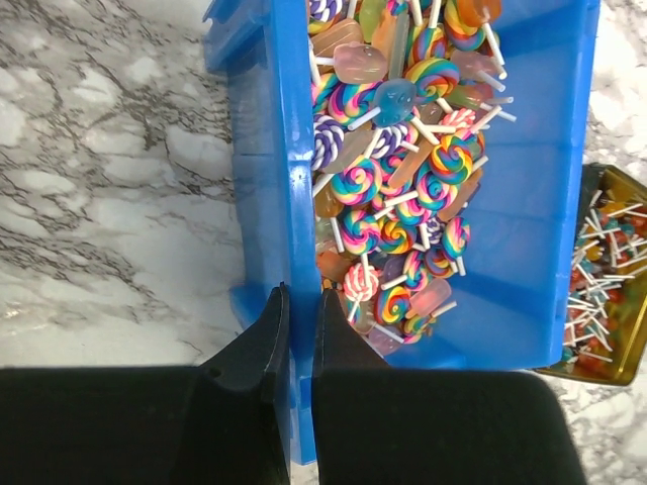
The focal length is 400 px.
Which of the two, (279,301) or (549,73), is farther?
(549,73)

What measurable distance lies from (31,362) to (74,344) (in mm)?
20

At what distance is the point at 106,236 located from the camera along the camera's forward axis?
20.4cm

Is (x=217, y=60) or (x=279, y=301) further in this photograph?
(x=217, y=60)

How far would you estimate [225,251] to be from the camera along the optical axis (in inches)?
9.18

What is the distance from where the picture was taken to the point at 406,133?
186mm

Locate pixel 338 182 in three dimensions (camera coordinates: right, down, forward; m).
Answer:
(0.005, -0.030, 0.183)

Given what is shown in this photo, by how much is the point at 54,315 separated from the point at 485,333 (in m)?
0.24

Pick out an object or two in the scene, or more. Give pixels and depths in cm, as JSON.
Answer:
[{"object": "candies", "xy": [399, 202], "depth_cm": 20.2}, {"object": "blue bin", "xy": [546, 202], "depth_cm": 20.4}]

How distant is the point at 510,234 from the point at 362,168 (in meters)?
0.10

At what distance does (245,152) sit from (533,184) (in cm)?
15.1

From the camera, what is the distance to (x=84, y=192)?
19.5cm

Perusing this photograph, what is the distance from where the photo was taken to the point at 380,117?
6.89 inches

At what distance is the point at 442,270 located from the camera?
0.24 m

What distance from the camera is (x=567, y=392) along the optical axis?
0.44m

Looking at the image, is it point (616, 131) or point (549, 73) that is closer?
point (549, 73)

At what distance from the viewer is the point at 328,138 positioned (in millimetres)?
170

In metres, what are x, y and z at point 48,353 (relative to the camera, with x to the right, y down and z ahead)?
(-0.144, 0.055, 0.202)
